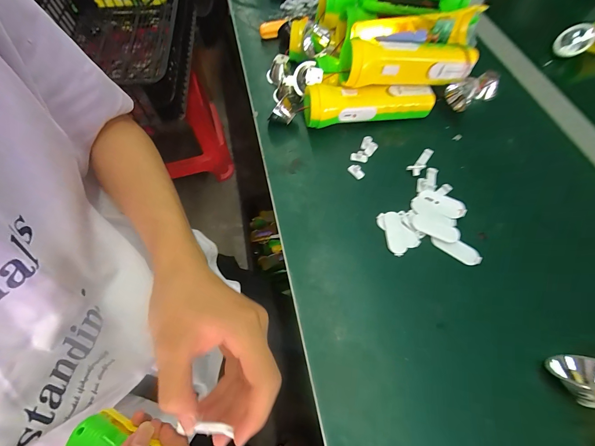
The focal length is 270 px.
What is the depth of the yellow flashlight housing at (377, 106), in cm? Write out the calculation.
Opposite edges: (303, 105), (434, 105)
Physical size ≈ 17.0 cm
Size in the image = 434 - 303 = 131 px
Depth = focal length × physical size / size in the image = 270 × 17.0 / 131 = 35.0 cm
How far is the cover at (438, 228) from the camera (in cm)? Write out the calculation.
Opposite edges: (411, 221), (460, 234)
Physical size ≈ 5.5 cm
Size in the image = √((460 - 411)² + (234 - 221)²) = 51 px
Depth = focal length × physical size / size in the image = 270 × 5.5 / 51 = 29.1 cm
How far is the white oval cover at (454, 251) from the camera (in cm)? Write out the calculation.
Opposite edges: (430, 237), (476, 265)
Physical size ≈ 5.6 cm
Size in the image = √((476 - 430)² + (265 - 237)²) = 54 px
Depth = focal length × physical size / size in the image = 270 × 5.6 / 54 = 28.0 cm
